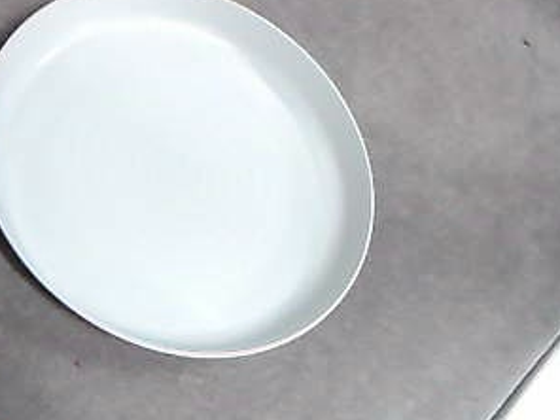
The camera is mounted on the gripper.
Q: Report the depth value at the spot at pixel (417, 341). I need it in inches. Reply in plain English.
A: Close to 16.6 inches.
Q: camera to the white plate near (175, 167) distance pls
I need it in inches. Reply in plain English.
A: Maybe 15.7 inches.
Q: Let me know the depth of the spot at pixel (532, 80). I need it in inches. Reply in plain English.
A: I'd estimate 21.2 inches.
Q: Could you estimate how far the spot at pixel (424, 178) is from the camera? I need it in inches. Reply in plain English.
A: The spot at pixel (424, 178) sits about 18.4 inches away.
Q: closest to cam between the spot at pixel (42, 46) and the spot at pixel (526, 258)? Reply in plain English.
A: The spot at pixel (42, 46) sits closer.
